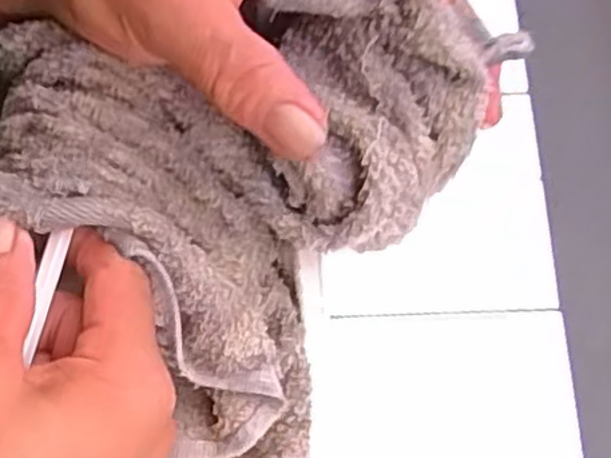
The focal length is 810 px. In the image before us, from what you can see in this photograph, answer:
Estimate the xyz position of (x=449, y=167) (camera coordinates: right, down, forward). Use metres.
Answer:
(0.046, -0.019, 0.269)

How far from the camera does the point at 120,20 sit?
0.239 metres

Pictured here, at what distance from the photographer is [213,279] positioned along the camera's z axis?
10.01 inches

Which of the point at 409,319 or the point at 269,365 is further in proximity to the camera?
the point at 409,319

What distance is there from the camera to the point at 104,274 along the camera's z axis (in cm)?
24.5

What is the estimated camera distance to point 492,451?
1.067 ft

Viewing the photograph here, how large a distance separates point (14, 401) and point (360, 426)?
161 mm

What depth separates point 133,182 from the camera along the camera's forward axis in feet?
0.839

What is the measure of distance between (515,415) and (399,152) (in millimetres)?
141

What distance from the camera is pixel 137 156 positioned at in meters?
0.259

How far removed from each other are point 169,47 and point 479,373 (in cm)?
18.5

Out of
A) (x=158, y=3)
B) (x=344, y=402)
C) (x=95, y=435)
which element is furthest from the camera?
(x=344, y=402)

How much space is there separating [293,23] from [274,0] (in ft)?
0.059

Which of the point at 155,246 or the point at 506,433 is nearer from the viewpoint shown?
the point at 155,246

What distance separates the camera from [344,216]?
258mm

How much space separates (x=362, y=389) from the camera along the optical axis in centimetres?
32.9

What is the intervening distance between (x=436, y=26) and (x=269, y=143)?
58 mm

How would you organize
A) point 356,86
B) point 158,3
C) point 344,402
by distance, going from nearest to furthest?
point 158,3
point 356,86
point 344,402

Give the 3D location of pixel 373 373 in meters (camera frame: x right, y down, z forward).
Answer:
(0.028, 0.059, 0.332)

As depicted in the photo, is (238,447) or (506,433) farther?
(506,433)

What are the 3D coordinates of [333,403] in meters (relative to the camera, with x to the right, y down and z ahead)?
(0.011, 0.071, 0.327)

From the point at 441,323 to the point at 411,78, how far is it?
0.124 meters

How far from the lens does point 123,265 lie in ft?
0.817
